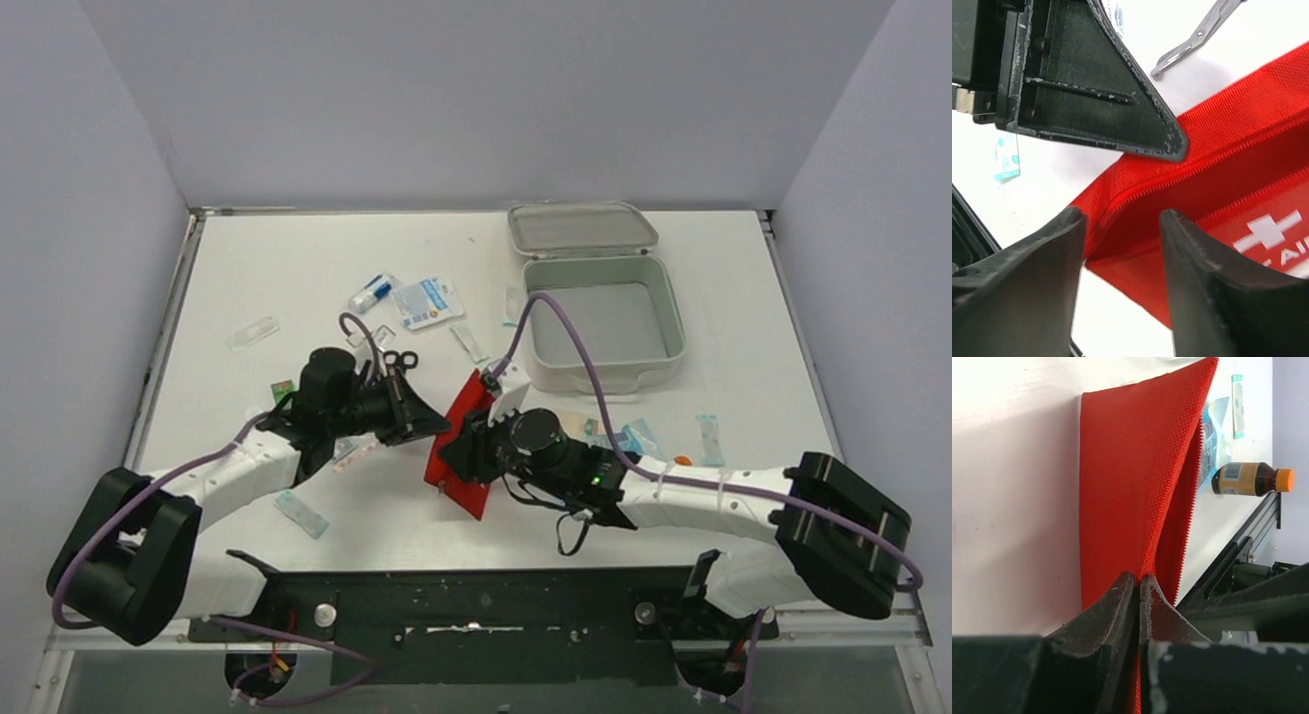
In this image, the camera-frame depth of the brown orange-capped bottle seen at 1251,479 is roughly 41.2 centimetres.
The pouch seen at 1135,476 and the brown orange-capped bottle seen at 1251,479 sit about 29.9 centimetres from each other.
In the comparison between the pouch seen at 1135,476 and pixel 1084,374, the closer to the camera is the pouch seen at 1135,476.
